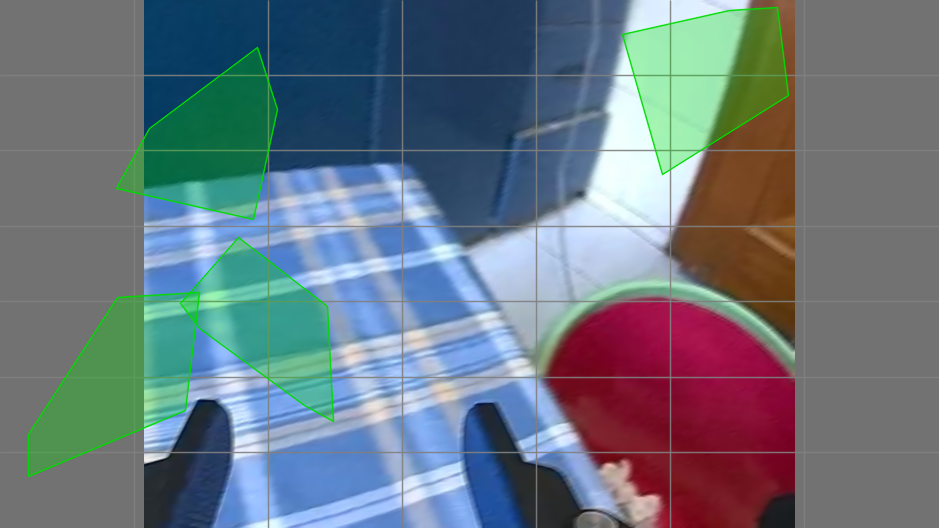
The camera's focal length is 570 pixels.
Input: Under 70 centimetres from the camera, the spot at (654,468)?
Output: yes
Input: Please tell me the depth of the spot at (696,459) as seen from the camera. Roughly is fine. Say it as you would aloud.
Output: forty-eight centimetres
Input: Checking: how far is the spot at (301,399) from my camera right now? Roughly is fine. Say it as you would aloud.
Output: twenty-seven centimetres
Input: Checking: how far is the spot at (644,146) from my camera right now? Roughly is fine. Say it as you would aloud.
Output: one hundred forty centimetres
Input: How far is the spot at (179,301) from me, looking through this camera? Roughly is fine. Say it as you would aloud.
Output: thirty centimetres
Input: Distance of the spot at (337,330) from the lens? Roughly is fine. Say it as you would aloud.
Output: thirty-one centimetres
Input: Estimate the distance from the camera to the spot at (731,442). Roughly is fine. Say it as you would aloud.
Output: forty-four centimetres
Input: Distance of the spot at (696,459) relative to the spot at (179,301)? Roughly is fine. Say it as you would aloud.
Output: forty-five centimetres
